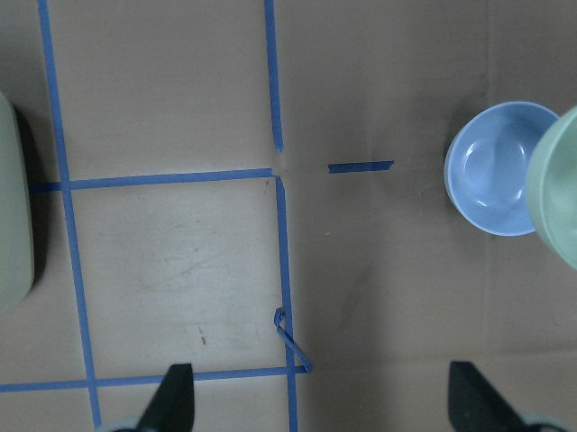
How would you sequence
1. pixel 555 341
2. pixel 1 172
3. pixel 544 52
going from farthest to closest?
pixel 555 341, pixel 544 52, pixel 1 172

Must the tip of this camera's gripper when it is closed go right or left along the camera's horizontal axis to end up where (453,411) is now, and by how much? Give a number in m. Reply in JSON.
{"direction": "right", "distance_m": 0.043}

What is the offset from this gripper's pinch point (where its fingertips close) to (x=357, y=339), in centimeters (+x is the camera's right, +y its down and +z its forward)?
(6.6, 9.1, 34.1)

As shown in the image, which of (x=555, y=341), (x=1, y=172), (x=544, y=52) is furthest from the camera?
(x=555, y=341)

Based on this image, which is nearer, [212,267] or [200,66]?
[200,66]

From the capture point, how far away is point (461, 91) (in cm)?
46.4

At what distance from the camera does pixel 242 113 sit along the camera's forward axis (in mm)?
461

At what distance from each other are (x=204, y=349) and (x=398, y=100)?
0.367 meters

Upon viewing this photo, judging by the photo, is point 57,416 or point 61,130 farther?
point 57,416

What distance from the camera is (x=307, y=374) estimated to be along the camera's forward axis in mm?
506

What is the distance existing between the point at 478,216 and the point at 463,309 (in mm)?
123

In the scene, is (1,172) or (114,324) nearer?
(1,172)

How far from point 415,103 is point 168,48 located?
27.7 centimetres

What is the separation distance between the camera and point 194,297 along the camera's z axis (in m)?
0.489

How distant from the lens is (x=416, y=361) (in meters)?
0.507

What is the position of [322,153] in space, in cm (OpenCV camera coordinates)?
(3.4, -7.0, 46.9)

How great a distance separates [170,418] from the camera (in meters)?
0.117

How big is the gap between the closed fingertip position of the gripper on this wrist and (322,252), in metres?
0.326

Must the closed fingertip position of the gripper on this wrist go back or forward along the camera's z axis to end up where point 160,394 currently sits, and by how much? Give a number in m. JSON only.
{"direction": "back", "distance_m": 0.039}

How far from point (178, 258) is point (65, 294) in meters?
0.139

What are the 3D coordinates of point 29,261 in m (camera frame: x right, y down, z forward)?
(-0.287, 0.050, 0.453)

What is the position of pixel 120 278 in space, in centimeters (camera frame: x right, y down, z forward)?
(-20.0, 7.4, 48.4)

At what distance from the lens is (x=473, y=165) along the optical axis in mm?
466

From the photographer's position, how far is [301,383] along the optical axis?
0.508m

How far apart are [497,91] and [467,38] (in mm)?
67

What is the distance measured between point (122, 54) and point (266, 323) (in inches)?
13.49

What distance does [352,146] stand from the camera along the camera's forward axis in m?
0.469
